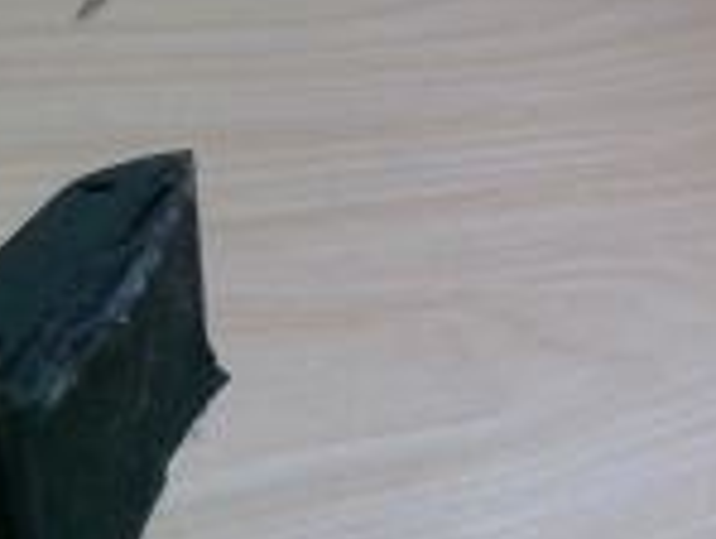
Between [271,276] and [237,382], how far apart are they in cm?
2.7

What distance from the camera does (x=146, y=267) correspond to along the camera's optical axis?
0.291 ft

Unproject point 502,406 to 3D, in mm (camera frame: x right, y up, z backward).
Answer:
(26, -25, -190)

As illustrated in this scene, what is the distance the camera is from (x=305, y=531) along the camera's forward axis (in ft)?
0.559

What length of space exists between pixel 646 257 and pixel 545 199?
2.7 cm

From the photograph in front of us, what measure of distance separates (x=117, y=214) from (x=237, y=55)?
0.615ft

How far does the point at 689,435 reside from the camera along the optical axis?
18.6 cm

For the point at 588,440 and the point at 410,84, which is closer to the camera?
the point at 588,440

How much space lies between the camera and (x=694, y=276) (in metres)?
0.216

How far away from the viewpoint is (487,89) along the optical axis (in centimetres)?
26.4

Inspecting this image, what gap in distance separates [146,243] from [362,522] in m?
0.094

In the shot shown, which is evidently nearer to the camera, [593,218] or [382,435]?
[382,435]

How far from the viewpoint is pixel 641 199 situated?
0.234 metres

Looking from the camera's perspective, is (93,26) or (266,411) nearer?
(266,411)

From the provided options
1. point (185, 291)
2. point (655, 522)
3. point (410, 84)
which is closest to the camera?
point (185, 291)

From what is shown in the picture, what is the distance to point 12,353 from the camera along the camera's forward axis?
7.2cm

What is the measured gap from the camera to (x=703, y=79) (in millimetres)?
274

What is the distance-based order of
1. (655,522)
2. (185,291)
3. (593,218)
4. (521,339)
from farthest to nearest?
(593,218) → (521,339) → (655,522) → (185,291)

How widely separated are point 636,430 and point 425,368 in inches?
1.57

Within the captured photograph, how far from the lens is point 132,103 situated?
25.2 centimetres

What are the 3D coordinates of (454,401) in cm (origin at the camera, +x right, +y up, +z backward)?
(1.8, -2.4, -19.0)

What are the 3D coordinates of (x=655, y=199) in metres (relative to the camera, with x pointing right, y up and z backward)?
(0.069, 0.016, -0.235)

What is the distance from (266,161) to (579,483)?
0.340ft
